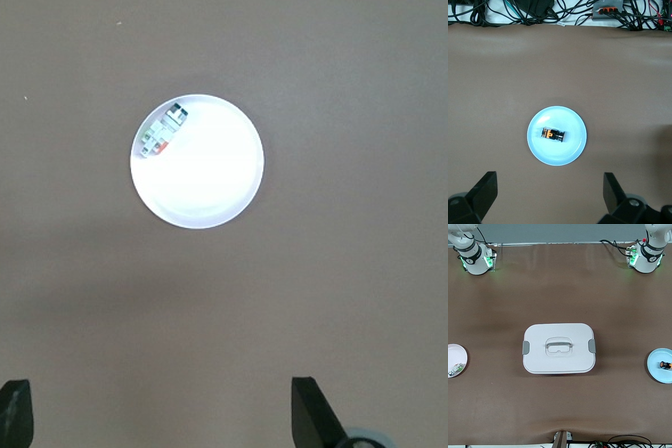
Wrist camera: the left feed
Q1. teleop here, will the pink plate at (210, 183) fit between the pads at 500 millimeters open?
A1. Yes.

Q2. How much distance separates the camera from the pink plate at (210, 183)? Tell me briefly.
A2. The distance from the camera to the pink plate at (210, 183) is 626 millimeters.

